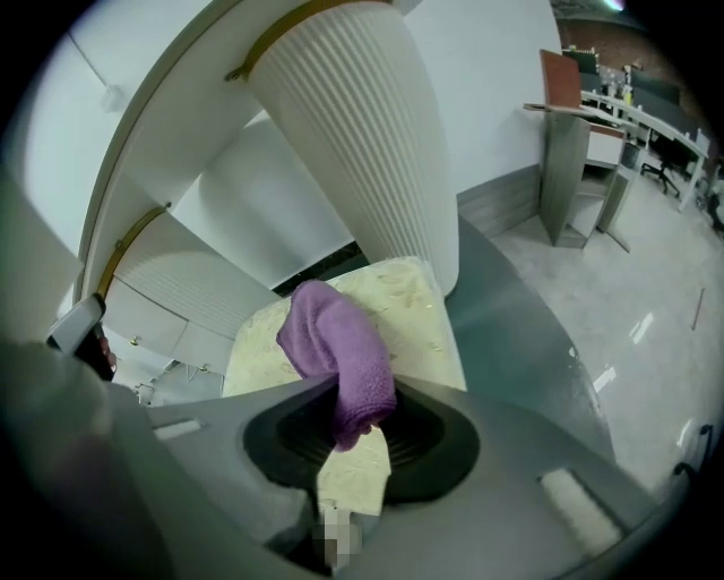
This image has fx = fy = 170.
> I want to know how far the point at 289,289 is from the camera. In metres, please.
About 0.98 m
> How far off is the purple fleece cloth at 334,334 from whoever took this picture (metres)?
About 0.11 m
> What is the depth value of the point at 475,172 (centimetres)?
About 65 cm
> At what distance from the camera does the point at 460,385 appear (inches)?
About 5 in
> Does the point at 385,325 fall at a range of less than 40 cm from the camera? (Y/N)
Y
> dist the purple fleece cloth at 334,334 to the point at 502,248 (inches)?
About 45 in
